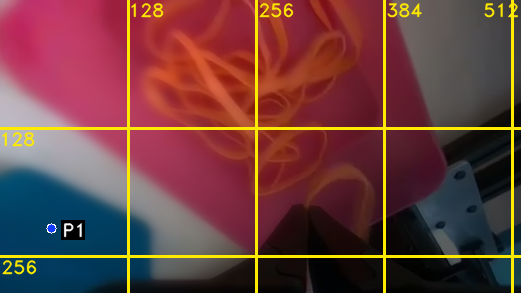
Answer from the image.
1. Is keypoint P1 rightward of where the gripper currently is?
no
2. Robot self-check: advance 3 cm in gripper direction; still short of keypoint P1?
yes
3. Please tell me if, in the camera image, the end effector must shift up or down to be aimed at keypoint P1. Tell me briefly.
Down.
